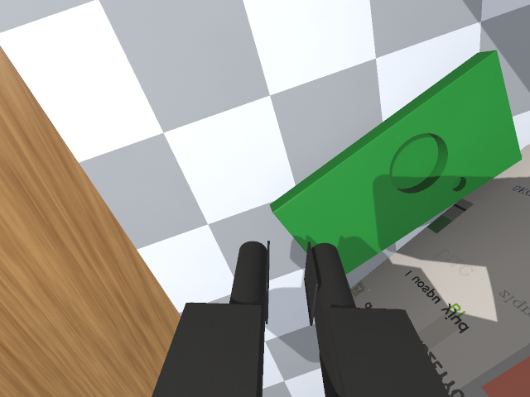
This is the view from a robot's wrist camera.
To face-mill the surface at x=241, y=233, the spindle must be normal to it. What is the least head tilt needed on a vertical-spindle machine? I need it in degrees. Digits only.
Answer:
0
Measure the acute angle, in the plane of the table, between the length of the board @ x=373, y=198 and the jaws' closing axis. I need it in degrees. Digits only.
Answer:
37
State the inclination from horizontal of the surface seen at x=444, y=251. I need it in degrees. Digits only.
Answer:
90
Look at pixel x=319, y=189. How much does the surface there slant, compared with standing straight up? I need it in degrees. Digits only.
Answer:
90
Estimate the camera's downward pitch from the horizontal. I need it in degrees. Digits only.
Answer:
65
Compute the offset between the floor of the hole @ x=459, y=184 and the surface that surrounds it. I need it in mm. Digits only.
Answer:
4
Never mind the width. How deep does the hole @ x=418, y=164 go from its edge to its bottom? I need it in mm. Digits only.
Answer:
6
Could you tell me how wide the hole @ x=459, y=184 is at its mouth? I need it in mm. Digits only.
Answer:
8
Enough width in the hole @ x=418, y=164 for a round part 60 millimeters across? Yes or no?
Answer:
No.
